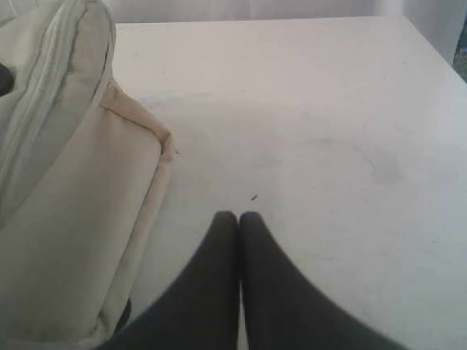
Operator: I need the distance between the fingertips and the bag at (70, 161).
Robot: From the end effector fingertips to the bag at (70, 161) it is 24.3 centimeters.
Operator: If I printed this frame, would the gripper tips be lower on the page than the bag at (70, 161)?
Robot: Yes.
